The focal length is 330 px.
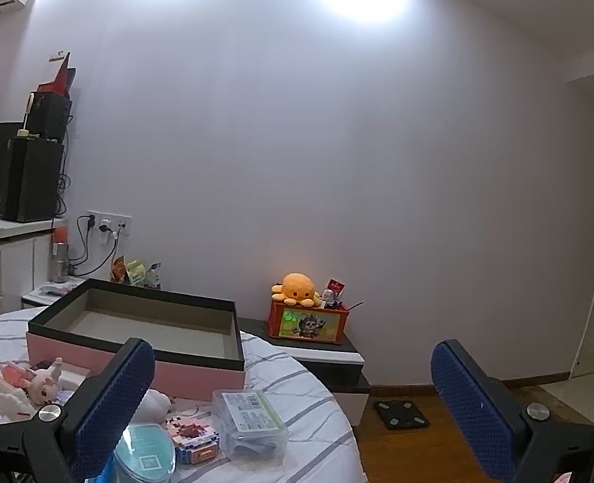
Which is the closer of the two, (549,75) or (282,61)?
(282,61)

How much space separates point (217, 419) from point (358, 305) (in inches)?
55.72

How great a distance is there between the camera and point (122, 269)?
1.292 meters

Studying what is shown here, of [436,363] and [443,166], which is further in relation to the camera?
[443,166]

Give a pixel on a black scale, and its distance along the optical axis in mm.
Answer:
(399, 415), 1502 mm

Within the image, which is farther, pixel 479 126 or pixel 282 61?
pixel 479 126

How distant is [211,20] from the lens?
1380mm

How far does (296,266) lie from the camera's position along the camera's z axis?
157.9 centimetres

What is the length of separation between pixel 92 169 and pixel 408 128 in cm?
160.3

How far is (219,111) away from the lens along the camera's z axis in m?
1.444

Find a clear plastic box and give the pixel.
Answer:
(251, 423)

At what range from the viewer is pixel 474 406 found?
0.076m

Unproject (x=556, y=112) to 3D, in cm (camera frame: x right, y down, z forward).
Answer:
(190.8, -95.8, 175.1)

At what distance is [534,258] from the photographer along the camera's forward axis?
181.7 cm

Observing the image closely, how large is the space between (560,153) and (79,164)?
303.0 centimetres

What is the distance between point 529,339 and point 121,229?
8.764 feet

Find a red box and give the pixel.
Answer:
[308, 316]

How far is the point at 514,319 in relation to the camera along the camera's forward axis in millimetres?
1843

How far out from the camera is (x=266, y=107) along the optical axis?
1475mm

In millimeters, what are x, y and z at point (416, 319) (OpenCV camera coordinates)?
(656, 428, 1713)
